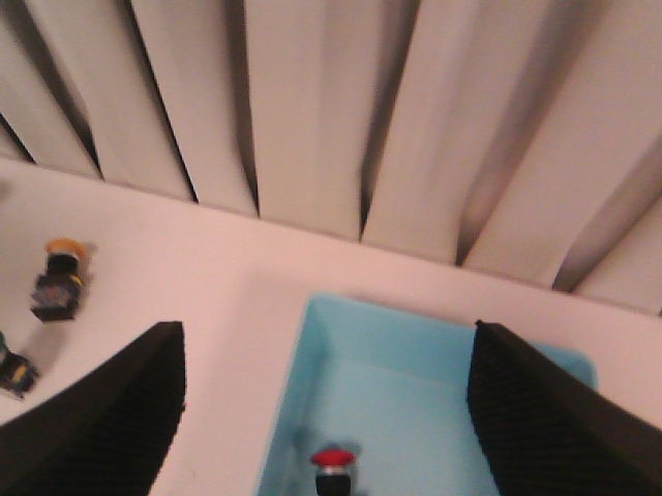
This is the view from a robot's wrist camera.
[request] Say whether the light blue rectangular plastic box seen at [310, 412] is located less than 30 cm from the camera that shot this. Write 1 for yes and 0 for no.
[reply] 0
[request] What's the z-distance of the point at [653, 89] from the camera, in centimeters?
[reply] The camera is 34 cm from the point at [653, 89].
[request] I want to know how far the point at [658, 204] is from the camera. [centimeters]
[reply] That's 44 cm.
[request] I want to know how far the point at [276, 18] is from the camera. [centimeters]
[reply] Maybe 36 cm.
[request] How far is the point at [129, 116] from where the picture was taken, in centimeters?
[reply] Around 51 cm.
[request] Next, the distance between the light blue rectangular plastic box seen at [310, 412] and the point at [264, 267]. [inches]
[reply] approx 7 in
